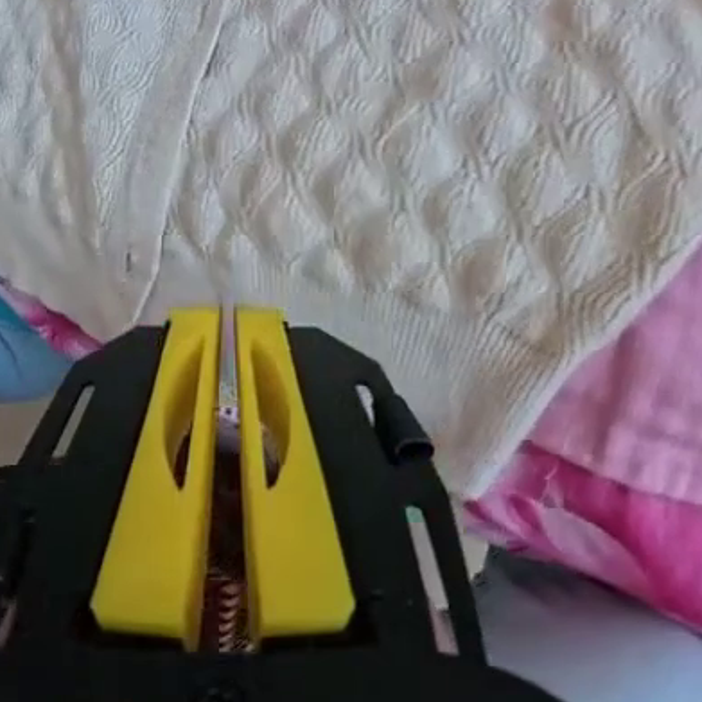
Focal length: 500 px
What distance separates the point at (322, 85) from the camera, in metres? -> Looks like 0.180 m.
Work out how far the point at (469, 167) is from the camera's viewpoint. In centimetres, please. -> The point at (469, 167) sits about 16.7 cm away.
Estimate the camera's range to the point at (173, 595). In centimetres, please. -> Depth: 5.9 cm.
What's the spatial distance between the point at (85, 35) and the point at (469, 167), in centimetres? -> That's roughly 21.0 cm.
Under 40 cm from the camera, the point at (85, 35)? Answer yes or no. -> Yes
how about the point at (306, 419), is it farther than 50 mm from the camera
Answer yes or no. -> Yes
